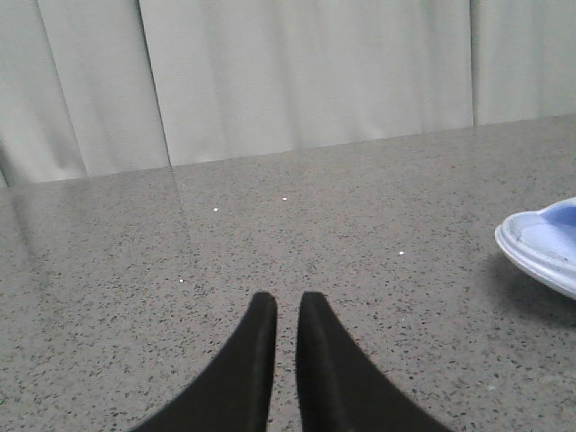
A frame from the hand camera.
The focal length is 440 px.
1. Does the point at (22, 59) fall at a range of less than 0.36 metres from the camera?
no
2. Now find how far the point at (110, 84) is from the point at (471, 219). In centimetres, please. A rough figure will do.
48 centimetres
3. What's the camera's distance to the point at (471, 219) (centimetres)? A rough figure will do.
37 centimetres
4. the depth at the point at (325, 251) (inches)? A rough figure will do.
14 inches
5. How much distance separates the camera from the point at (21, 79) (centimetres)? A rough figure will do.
60 centimetres
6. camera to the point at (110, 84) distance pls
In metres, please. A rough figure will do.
0.59 metres
